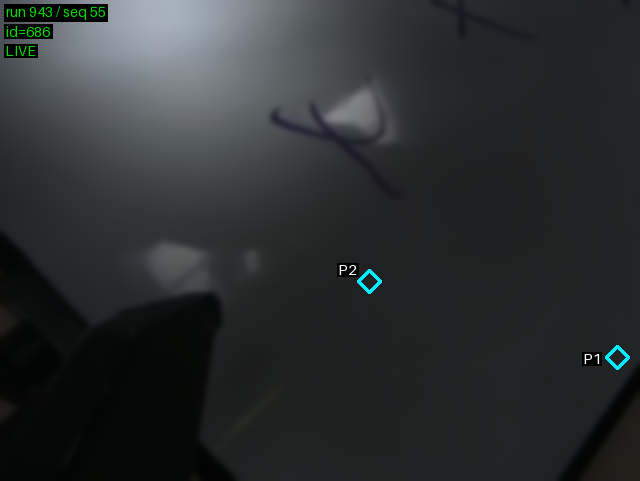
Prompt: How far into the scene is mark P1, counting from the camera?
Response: 19.2cm

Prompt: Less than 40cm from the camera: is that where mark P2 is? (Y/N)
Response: Y

